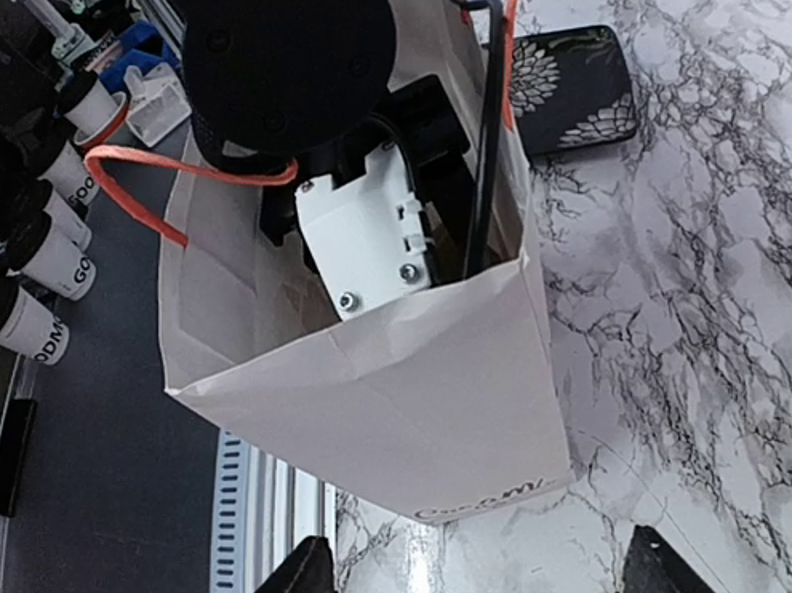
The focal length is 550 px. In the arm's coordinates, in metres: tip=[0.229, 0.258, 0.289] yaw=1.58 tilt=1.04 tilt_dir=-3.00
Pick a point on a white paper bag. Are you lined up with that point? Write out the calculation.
White paper bag: pixel (416, 405)
Going straight down, the gripper lands at: (575, 584)
Offset right in the picture ≈ -0.040 m
Offset up in the picture ≈ 0.064 m
Picture right, in the arm's axes = (cos(yaw), sin(yaw)) = (cos(1.58), sin(1.58)) = (-0.009, 1.000)
Picture up, in the arm's axes = (-sin(yaw), cos(yaw)) = (-1.000, -0.009)
Move = offset right × picture right + offset up × picture up = -0.040 × (-0.009, 1.000) + 0.064 × (-1.000, -0.009) = (-0.064, -0.041) m
New position = tip + move = (0.229, 0.258) + (-0.064, -0.041) = (0.165, 0.217) m
Length of the move = √((-0.064)² + (-0.041)²) = 0.076 m
Lined up (within 0.02 m)? 0.076 ≥ 0.02, so no
